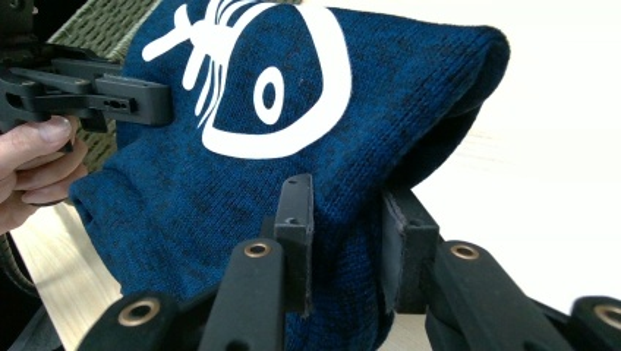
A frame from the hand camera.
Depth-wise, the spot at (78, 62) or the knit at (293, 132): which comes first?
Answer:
Going with the knit at (293, 132).
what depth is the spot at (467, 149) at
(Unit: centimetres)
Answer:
Maybe 22.5 centimetres.
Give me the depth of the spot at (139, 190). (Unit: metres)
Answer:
I'd estimate 0.170 metres.
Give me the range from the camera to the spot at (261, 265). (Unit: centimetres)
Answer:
Roughly 6.1 centimetres.
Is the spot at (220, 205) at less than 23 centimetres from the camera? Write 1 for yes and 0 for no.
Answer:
1
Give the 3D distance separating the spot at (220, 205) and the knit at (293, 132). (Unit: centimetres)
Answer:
Around 4.5 centimetres.
